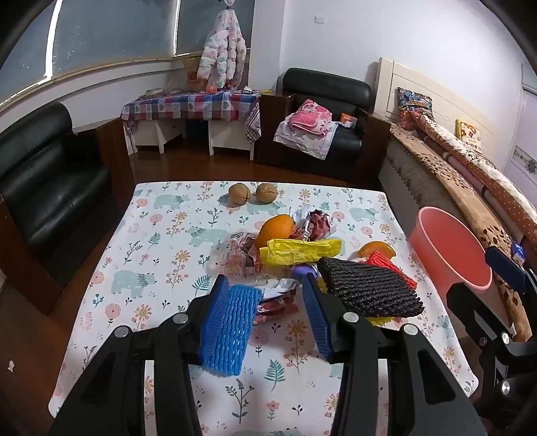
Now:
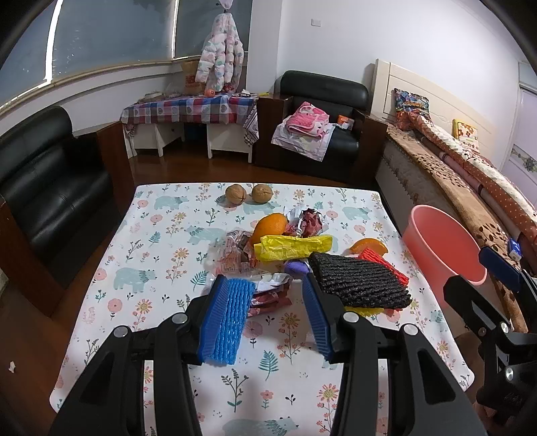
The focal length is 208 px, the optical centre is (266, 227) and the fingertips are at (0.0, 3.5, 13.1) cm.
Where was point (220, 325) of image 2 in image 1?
[224, 335]
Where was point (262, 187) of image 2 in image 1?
[267, 187]
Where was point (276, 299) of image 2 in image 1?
[282, 306]
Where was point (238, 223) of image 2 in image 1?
[242, 224]
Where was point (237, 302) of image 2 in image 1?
[242, 310]
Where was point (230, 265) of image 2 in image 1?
[234, 269]
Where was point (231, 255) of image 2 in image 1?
[235, 259]
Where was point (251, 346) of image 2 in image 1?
[256, 355]
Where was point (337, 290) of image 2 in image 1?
[350, 300]
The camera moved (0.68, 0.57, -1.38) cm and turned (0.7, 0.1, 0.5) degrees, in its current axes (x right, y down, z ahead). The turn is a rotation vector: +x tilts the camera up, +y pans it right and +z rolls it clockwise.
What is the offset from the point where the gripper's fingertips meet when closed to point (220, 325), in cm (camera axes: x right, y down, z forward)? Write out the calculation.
Same point in image 1: (224, 335)
Lens distortion: too large to triangulate
Depth: about 17.8 cm
Right of the camera: about -4.3 cm
Down from the camera: about 9.3 cm
From the fingertips = (right, down, depth) - fingertips = (-4.3, 9.3, 17.8) - (0.0, 3.5, 13.1) = (-4.3, 5.8, 4.7) cm
If I closed now, would that point be between the fingertips? no
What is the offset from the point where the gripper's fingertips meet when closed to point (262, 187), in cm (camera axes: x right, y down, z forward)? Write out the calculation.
Same point in image 1: (267, 187)
Lens distortion: small
Corrected for the turn = (267, 187) rotated by (-0.7, -0.1, -0.5) degrees = (266, 190)
Parallax in x = 266 - 262 = 4 px, too small to triangulate
Depth: about 35.5 cm
Right of the camera = (x - centre x) * depth / focal length = (262 - 266) * 35.5 / 208 = -0.7 cm
Down from the camera = (y - centre y) * depth / focal length = (187 - 227) * 35.5 / 208 = -6.8 cm
From the fingertips = (right, down, depth) - fingertips = (-0.7, -6.8, 35.5) - (0.0, 3.5, 13.1) = (-0.7, -10.3, 22.4) cm
If I closed now, would that point be between the fingertips? no
